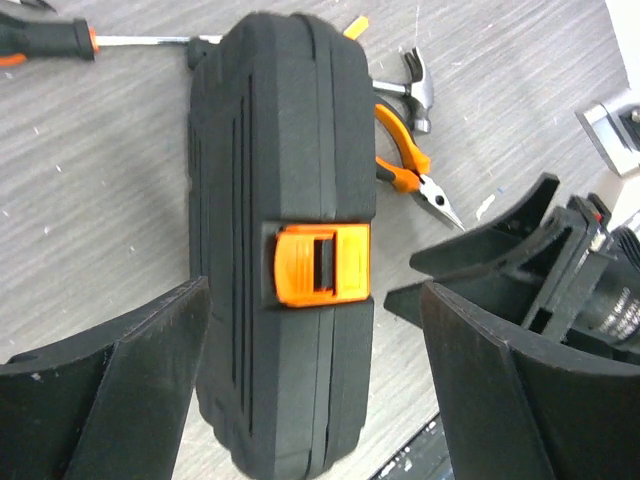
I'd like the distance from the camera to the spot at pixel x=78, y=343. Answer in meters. 0.083 m
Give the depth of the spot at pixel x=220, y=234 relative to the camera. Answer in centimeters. 22.2 cm
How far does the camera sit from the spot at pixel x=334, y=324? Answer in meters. 0.192 m
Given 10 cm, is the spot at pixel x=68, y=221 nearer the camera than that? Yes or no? no
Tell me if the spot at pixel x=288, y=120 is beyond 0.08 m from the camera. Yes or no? yes
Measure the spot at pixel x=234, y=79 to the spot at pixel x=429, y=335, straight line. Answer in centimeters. 15.4 cm
